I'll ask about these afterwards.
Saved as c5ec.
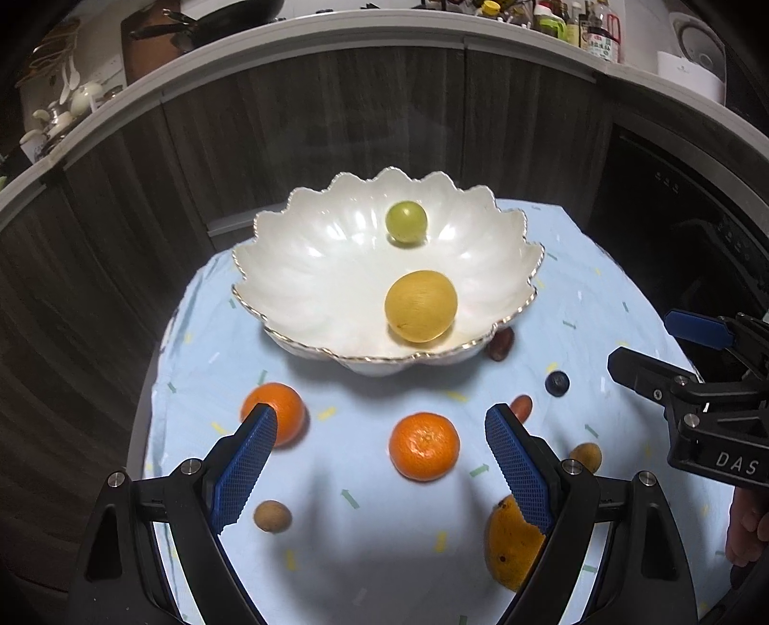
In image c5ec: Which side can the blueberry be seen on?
right
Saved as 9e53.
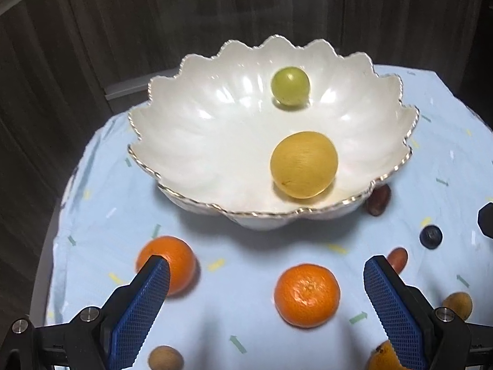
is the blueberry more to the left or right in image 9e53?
right
